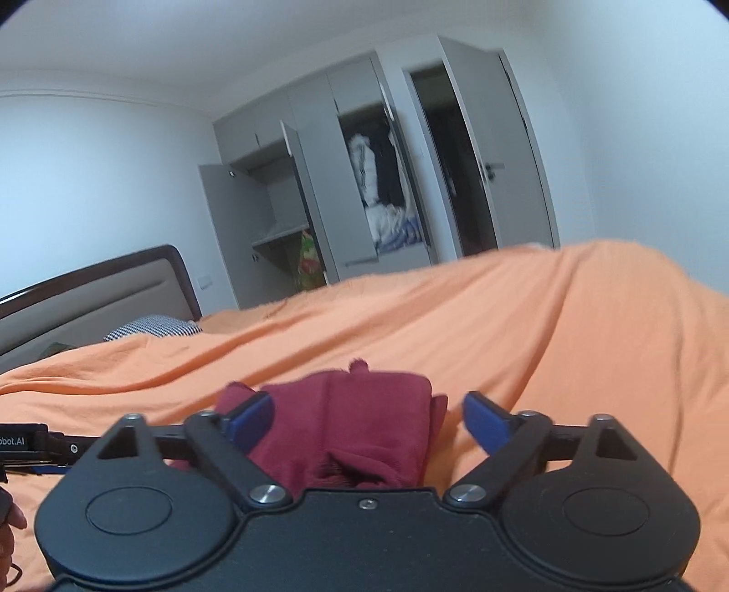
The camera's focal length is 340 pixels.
> From the spot at (261, 149), how far is the spot at (556, 185)?
A) 5.0 ft B) 8.5 ft
B) 8.5 ft
> How much distance separates the camera from the spot at (454, 144)?
A) 8.6 ft B) 15.7 ft
A) 8.6 ft
> What's the camera depth reading for the spot at (521, 155)?
A) 7.2 ft B) 34.3 ft C) 3.3 ft D) 15.7 ft
A) 7.2 ft
> 20 ft — is the spot at (423, 248) closer than that to the camera?
A) Yes B) No
A) Yes
